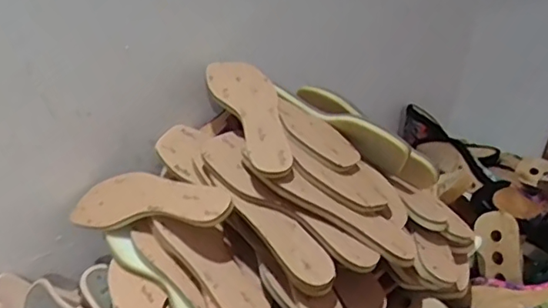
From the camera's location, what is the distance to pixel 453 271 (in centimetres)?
66.8

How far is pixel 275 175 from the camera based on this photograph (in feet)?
2.05

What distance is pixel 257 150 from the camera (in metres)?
0.64

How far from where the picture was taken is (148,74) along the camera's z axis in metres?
0.77

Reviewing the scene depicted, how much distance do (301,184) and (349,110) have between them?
0.544 feet

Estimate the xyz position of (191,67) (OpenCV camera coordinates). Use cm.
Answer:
(-12.3, -12.8, 80.4)

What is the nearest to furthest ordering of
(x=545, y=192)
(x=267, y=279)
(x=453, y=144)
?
1. (x=267, y=279)
2. (x=545, y=192)
3. (x=453, y=144)

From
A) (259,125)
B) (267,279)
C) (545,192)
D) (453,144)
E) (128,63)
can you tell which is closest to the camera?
(267,279)

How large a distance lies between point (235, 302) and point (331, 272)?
0.11m

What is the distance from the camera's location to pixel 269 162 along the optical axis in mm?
631

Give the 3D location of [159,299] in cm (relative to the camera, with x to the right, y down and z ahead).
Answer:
(-13.0, 16.5, 61.6)

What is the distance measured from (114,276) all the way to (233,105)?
0.26 meters

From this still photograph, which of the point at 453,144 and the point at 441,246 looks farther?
the point at 453,144

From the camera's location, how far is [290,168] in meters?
0.64

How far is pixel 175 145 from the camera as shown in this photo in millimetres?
734

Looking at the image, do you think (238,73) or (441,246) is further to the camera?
(238,73)

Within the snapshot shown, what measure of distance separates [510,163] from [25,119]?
3.290 ft

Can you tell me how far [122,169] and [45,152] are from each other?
0.390 feet

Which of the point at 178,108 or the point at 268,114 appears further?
the point at 178,108

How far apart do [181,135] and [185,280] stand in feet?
0.71

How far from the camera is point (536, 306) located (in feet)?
2.21

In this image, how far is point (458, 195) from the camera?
2.781 feet

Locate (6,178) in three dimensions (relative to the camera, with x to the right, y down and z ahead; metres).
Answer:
(-0.341, 0.031, 0.691)
